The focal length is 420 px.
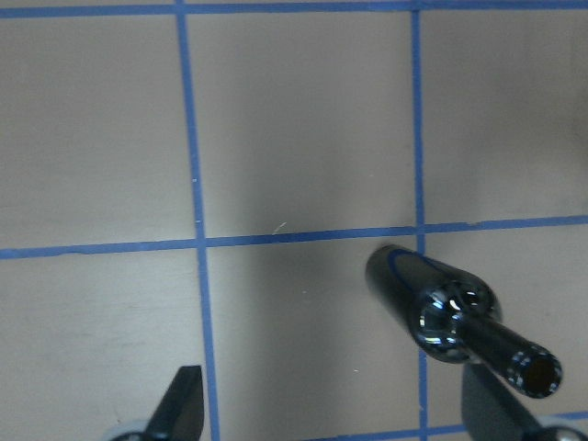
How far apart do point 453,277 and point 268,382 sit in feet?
0.83

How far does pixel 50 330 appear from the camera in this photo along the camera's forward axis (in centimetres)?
44.9

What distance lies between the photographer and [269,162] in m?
0.45

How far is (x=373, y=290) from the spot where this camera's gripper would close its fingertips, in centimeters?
29.7

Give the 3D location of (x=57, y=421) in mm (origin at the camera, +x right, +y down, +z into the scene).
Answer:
(-262, 219, 459)

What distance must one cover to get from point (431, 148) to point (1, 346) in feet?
1.66

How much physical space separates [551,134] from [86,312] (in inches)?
21.52

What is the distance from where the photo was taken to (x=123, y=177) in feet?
1.44

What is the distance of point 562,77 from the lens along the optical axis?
472mm

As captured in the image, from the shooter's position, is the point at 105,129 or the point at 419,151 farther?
the point at 419,151

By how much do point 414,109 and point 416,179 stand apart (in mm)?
76

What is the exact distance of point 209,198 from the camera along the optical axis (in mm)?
450

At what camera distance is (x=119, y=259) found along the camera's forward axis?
1.470 ft

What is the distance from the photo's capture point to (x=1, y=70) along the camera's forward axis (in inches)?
16.50

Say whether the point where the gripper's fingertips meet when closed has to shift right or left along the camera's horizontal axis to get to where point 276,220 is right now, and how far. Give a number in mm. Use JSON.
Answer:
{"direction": "left", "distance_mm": 36}

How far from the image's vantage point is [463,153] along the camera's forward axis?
47.0cm

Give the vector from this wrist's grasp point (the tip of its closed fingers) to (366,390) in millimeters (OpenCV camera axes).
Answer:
(66, 137, 327)

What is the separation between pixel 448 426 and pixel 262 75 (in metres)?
0.45

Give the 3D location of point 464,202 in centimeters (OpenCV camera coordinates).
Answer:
(18.6, -1.9, 47.6)

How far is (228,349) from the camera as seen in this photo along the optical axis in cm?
46.8

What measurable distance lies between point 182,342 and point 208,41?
1.046 feet

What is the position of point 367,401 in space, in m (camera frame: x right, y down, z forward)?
(0.080, 0.210, 0.489)

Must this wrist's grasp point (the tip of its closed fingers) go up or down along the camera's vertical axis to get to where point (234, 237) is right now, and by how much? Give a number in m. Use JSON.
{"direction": "up", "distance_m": 0.039}
